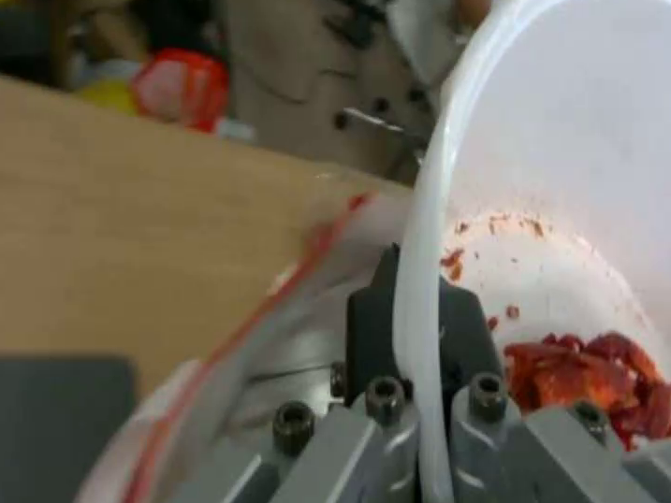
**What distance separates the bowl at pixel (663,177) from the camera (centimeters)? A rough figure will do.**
21

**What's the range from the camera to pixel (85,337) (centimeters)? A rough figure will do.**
42

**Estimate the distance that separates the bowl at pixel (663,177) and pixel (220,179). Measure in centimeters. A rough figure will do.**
49

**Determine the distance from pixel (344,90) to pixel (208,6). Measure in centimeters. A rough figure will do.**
72

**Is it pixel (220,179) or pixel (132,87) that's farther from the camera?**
pixel (132,87)

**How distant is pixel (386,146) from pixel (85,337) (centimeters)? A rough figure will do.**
201

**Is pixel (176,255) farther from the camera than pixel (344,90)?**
No

